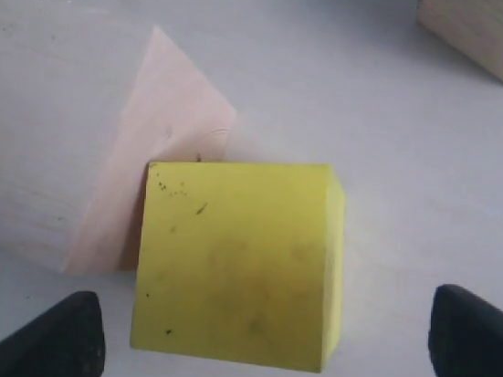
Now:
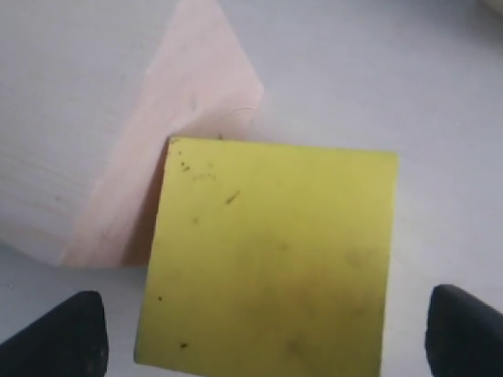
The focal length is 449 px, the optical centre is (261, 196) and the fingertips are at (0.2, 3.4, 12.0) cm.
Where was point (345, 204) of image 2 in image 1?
[289, 208]
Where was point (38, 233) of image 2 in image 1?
[45, 247]
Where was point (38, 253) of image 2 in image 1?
[46, 263]
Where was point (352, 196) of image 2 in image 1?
[295, 202]
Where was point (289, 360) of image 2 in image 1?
[251, 337]
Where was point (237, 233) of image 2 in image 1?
[206, 237]
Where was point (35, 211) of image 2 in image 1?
[42, 230]
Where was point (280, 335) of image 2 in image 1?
[243, 317]
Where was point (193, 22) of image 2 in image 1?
[160, 68]
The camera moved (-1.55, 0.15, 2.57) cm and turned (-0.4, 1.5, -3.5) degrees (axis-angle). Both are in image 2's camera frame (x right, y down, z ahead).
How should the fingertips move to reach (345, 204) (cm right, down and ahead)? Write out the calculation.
In image 1: (289, 208)
Lens distortion: small
With the camera's turn undone = (289, 208) rotated by (0.4, -1.5, 3.5) degrees = (277, 206)
Disparity in x = 277 − 345 = -68 px
Pixels from centre = 277 − 261 = 16 px
Depth = (focal length × move right − pixels from centre × move ahead) / disparity = (449 × (-1.55) − 16 × 2.57) / (-68) = (-695.95 − 41.12) / (-68) = -737.07 / (-68) = 10.8 cm
Right of the camera = (x − centre x) × depth / focal length = (345 − 261) × 10.8 / 449 = 2.0 cm
Down from the camera = (y − centre y) × depth / focal length = (204 − 196) × 10.8 / 449 = 0.2 cm
Offset = (right, down, depth) − fingertips = (2.0, 0.2, 10.8) − (0.2, 3.4, 12.0) = (1.8, -3.2, -1.2) cm
Between the fingers? no
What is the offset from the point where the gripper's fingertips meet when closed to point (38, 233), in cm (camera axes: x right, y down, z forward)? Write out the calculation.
In image 1: (45, 247)
Lens distortion: small
With the camera's turn undone = (45, 247) rotated by (0.4, -1.5, 3.5) degrees = (28, 231)
Disparity in x = 28 − 38 = -10 px
Pixels from centre = 28 − 261 = -233 px
Depth = (focal length × move right − pixels from centre × move ahead) / disparity = (449 × (-1.55) − (-233) × 2.57) / (-10) = (-695.95 − (-598.81)) / (-10) = -97.14 / (-10) = 9.7 cm
Right of the camera = (x − centre x) × depth / focal length = (38 − 261) × 9.7 / 449 = -4.8 cm
Down from the camera = (y − centre y) × depth / focal length = (233 − 196) × 9.7 / 449 = 0.8 cm
Offset = (right, down, depth) − fingertips = (-4.8, 0.8, 9.7) − (0.2, 3.4, 12.0) = (-5.0, -2.6, -2.3) cm
Between the fingers? no
